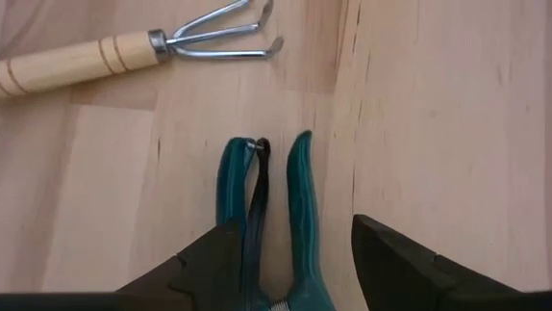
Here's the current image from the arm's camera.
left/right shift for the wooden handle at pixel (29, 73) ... left 12.6 cm
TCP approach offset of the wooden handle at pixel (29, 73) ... 5.9 cm
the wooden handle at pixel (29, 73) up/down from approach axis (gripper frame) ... up 4.9 cm
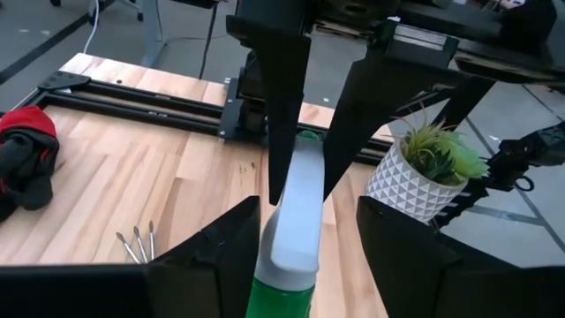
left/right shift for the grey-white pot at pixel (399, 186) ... right 17.7 cm
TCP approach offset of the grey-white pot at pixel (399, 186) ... 33.0 cm
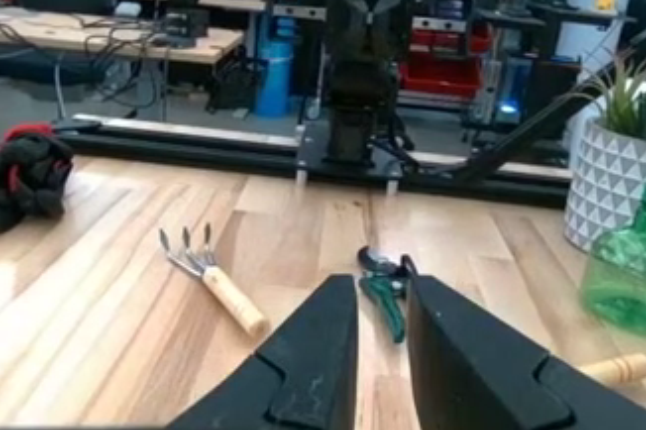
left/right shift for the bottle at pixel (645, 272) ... right 23.0 cm
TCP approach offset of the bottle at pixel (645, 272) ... 34.0 cm
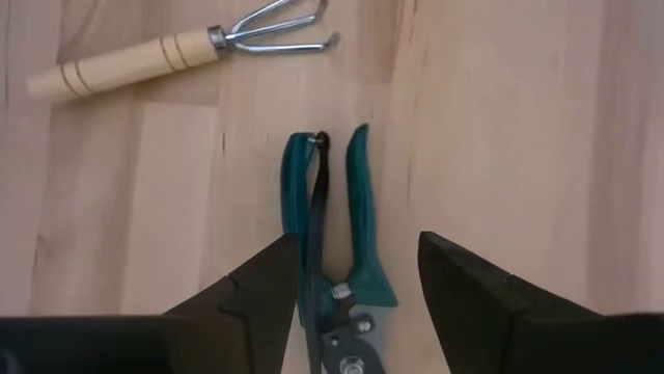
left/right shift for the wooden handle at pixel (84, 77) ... left 13.1 cm
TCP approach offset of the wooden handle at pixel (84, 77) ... 7.7 cm
